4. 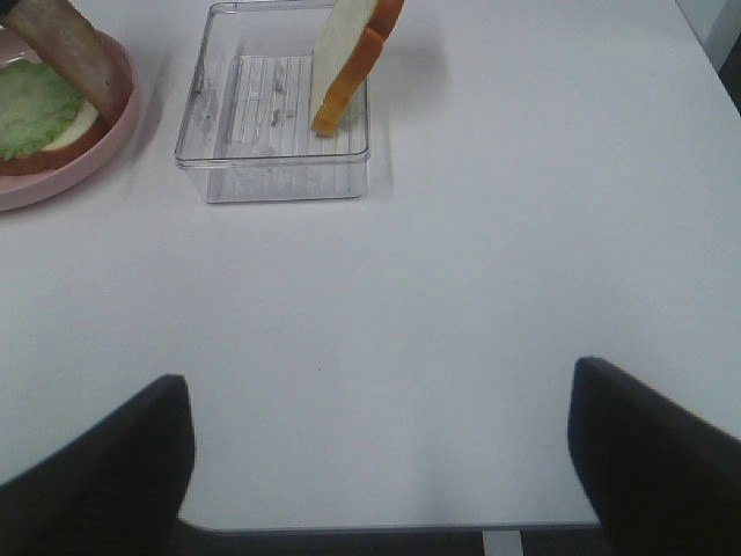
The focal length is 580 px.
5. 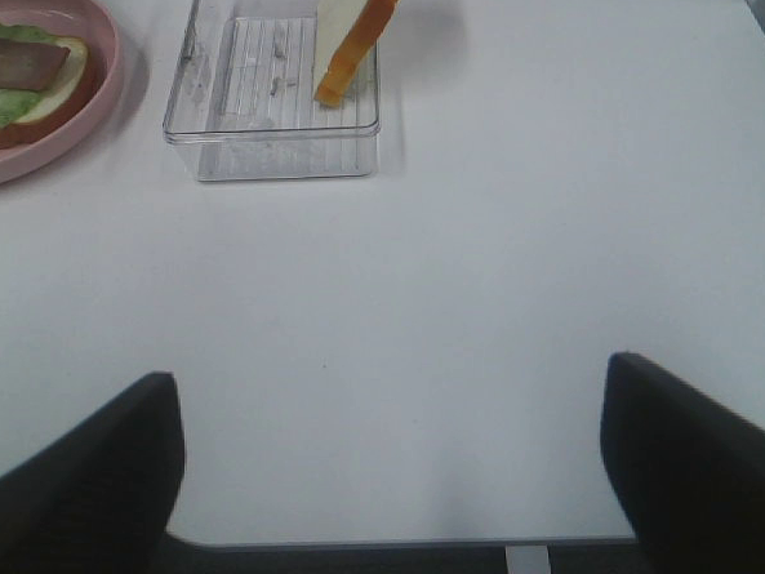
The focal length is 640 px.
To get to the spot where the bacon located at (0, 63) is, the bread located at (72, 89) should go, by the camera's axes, 50 mm left, 18 mm up and 0 mm back.
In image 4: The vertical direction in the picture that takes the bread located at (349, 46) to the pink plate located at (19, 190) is down.
